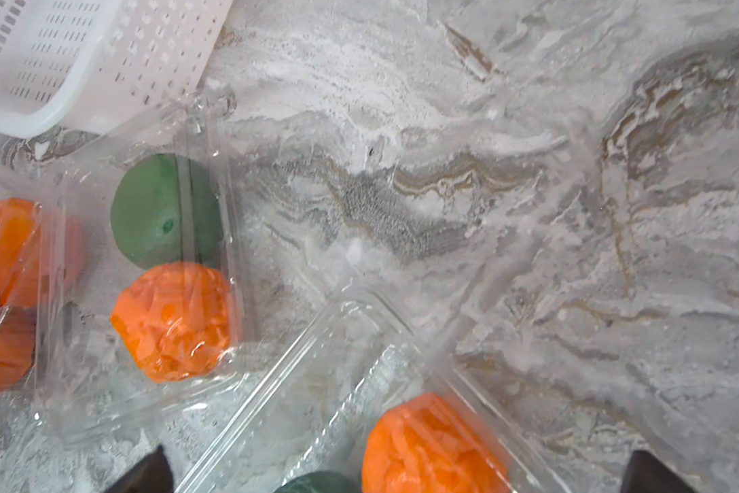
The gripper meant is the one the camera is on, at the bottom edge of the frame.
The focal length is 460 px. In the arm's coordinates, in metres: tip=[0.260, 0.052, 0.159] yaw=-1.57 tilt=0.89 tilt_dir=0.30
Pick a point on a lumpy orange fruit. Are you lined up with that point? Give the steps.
Lumpy orange fruit: pixel (433, 470)
Spot straight below the gripper: (482, 444)
Offset right in the image ≈ -0.019 m
Offset up in the image ≈ -0.009 m
Image right, in the arm's axes = (cos(yaw), sin(yaw)) = (cos(-1.57), sin(-1.57)) = (0.001, -1.000)
Image up, in the arm's axes = (-sin(yaw), cos(yaw)) = (1.000, 0.001)
Move = offset right · image right + offset up · image up = -0.019 · (0.001, -1.000) + (-0.009) · (1.000, 0.001) = (-0.009, 0.019) m
Target = tip + move = (0.260, 0.052) + (-0.009, 0.019) = (0.251, 0.071) m
Length of the move = √((-0.009)² + 0.019²) = 0.021 m
Lined up (within 0.02 m)? 0.021 ≥ 0.02, so no
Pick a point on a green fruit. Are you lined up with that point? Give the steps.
Green fruit: pixel (156, 235)
Spot straight below the gripper: (482, 444)
Offset right in the image ≈ -0.184 m
Offset up in the image ≈ 0.103 m
Image right, in the arm's axes = (cos(yaw), sin(yaw)) = (cos(-1.57), sin(-1.57)) = (0.001, -1.000)
Image up, in the arm's axes = (-sin(yaw), cos(yaw)) = (1.000, 0.001)
Move = offset right · image right + offset up · image up = -0.184 · (0.001, -1.000) + 0.103 · (1.000, 0.001) = (0.103, 0.184) m
Target = tip + move = (0.260, 0.052) + (0.103, 0.184) = (0.363, 0.236) m
Length of the move = √(0.103² + 0.184²) = 0.211 m
Lined up (within 0.02 m)? 0.211 ≥ 0.02, so no
